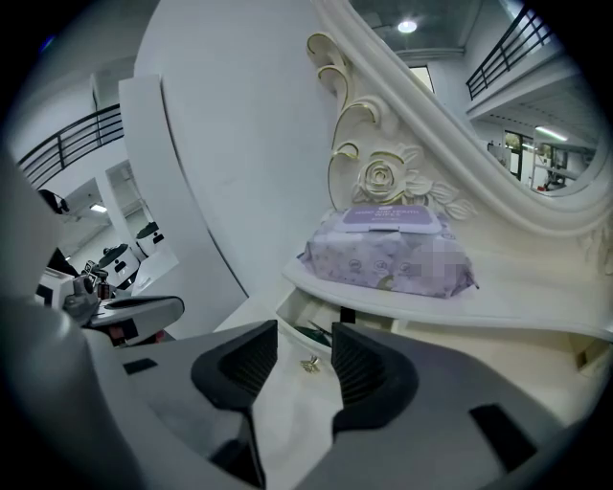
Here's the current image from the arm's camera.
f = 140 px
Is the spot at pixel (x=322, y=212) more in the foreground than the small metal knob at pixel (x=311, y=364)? No
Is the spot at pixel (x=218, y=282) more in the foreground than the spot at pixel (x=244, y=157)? No
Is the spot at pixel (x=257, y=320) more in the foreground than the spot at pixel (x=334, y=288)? No
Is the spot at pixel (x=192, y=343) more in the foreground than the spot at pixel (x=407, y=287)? Yes
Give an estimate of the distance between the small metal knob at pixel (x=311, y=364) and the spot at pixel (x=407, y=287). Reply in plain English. My estimate is 12.5 cm.
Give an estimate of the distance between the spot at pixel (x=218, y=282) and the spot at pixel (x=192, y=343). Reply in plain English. Around 100.1 cm, point to point.
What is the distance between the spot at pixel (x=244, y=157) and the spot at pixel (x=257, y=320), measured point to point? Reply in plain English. It comes to 39.5 cm.
